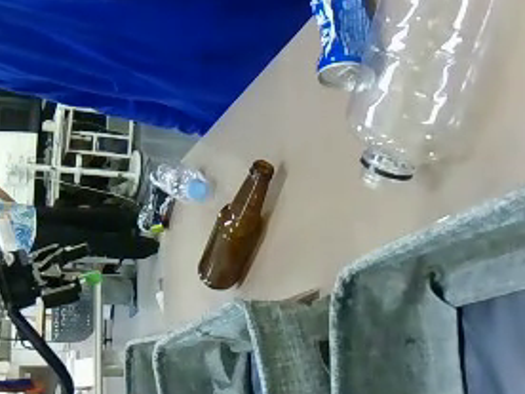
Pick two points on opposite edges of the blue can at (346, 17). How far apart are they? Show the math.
Real size ≈ 4.6 cm
Endpoints: (316, 20), (367, 15)
Apparent size = √((367 - 316)² + (20 - 15)²) = 51 px
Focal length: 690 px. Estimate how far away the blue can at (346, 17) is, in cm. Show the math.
Depth = focal length · real size / apparent size = 690 · 4.6 / 51 = 62.2 cm
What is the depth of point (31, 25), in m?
0.79
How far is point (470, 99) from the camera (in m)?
0.47
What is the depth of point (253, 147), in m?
0.86
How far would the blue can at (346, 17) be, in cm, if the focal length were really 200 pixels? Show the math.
Depth = focal length · real size / apparent size = 200 · 4.6 / 51 = 18.0 cm
